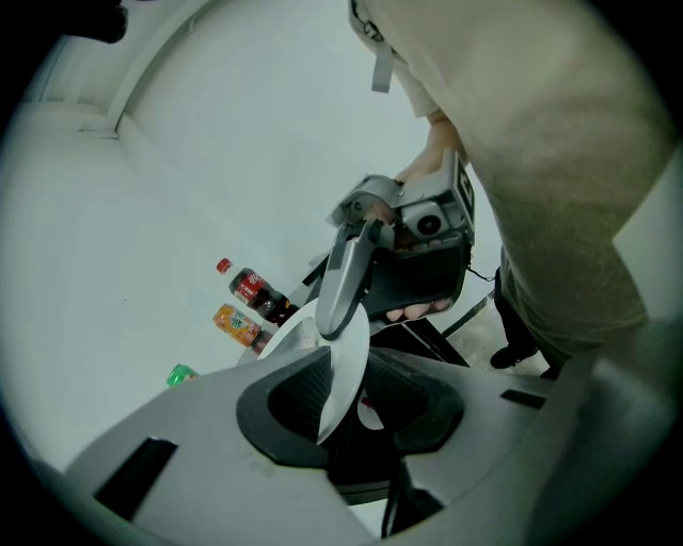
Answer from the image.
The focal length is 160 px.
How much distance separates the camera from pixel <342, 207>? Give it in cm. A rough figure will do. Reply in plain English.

Along the camera's viewing axis, pixel <342, 207> is 17 centimeters out.

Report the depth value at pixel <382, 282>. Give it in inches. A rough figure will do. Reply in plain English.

Seen from the camera, pixel <382, 282> lies at a depth of 6 inches.

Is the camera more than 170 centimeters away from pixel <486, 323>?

Nope

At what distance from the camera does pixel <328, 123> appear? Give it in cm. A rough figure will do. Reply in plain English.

Looking through the camera, pixel <328, 123> is about 51 centimeters away.

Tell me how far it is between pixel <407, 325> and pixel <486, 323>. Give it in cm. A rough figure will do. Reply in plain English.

The direct distance between pixel <407, 325> and pixel <486, 323> works out to 87 centimeters.

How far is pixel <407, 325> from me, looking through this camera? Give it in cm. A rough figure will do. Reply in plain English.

From the viewpoint of this photo, pixel <407, 325> is 43 centimeters away.

